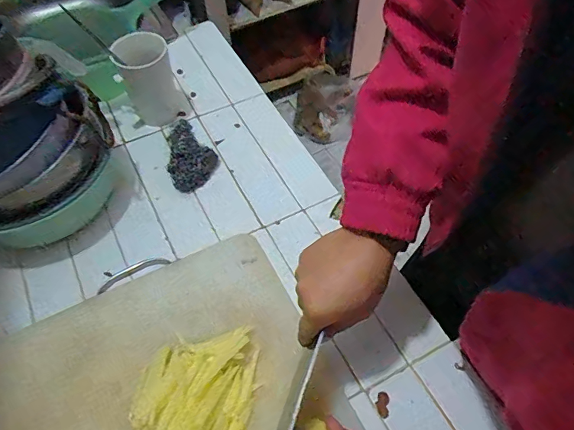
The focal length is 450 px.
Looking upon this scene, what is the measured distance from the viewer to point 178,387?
1.467 ft

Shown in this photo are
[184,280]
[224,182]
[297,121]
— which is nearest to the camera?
[184,280]

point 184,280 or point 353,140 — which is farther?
point 184,280

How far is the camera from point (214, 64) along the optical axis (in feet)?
2.62

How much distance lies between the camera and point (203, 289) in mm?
541

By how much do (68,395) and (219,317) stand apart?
0.584 feet

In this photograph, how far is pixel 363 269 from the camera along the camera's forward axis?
384mm

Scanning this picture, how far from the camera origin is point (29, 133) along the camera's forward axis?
479mm

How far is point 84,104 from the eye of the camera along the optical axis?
0.53 metres

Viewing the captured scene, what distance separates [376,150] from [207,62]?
1.681ft

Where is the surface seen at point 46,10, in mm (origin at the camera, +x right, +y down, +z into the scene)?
(-573, -489, 1066)

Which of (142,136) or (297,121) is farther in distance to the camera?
(297,121)

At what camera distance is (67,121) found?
511 millimetres

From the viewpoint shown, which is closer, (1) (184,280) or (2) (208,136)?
(1) (184,280)

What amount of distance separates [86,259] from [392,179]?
41.8cm

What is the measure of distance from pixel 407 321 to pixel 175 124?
44.6 cm

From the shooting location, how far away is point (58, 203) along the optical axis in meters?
0.53

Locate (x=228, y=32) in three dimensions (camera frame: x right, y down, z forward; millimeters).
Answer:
(-189, -592, 1445)

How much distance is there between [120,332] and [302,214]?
0.895ft

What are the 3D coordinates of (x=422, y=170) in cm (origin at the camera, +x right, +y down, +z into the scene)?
(11.2, -3.7, 36.7)

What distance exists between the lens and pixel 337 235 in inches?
16.47

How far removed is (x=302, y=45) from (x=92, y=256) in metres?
1.39

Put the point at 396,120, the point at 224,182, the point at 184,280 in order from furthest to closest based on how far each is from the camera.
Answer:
the point at 224,182, the point at 184,280, the point at 396,120
